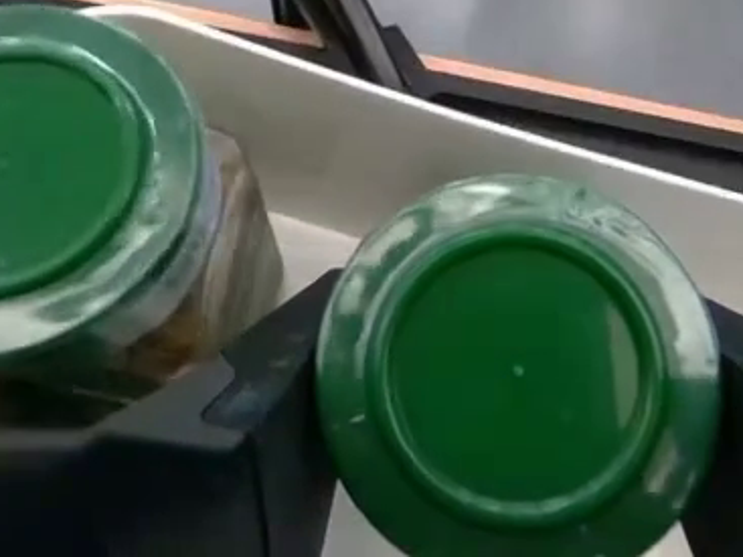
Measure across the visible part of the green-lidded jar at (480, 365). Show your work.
Physical size ~ 4.4 cm
Endpoints: (318, 365), (717, 365)
Size in the image = 717 - 318 = 399 px
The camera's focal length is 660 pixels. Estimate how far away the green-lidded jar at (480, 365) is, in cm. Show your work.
Distance from the camera = focal length * physical size / size in the image = 660 * 4.4 / 399 = 7.3 cm
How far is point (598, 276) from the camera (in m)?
0.072
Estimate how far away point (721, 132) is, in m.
0.197
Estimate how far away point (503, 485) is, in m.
0.069
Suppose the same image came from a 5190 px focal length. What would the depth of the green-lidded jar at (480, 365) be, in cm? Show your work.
Distance from the camera = focal length * physical size / size in the image = 5190 * 4.4 / 399 = 57.2 cm
